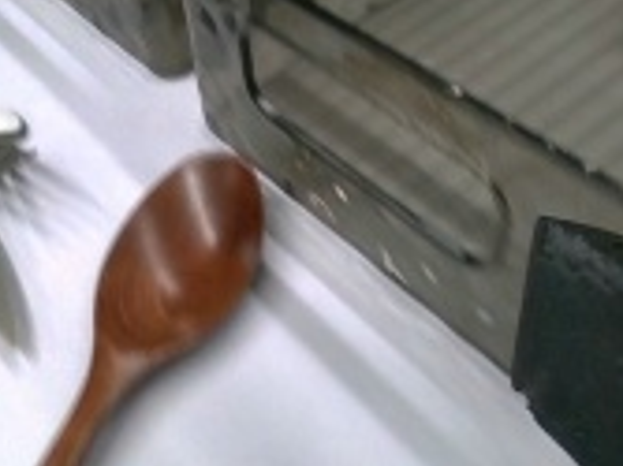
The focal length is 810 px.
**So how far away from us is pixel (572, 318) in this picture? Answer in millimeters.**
95

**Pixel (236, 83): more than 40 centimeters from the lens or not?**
No.

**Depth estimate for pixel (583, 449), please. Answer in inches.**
3.7

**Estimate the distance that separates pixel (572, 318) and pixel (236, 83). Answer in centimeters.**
14.9

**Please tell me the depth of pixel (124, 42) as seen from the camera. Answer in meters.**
0.287

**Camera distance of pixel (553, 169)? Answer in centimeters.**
15.0

